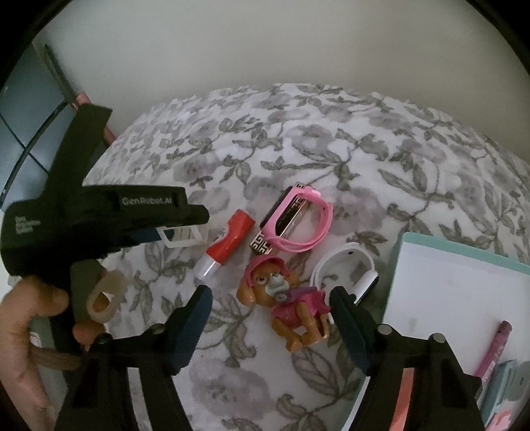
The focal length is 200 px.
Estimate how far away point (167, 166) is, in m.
0.307
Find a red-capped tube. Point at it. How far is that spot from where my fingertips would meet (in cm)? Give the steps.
Where the fingertips would meet: pixel (270, 289), depth ~ 12.9 cm
Red-capped tube: pixel (218, 253), depth ~ 18.0 cm
Forward = object depth - fingertip depth = 18.0 - 12.9 = 5.1 cm
Right of the fingertips ~ -4.7 cm
Down from the fingertips ~ -1.8 cm
Straight-line distance = sqrt(forward**2 + right**2 + down**2) = sqrt(5.1**2 + (-4.7)**2 + (-1.8)**2) = 7.2 cm
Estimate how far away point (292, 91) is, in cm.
33.0
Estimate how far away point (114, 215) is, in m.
0.083
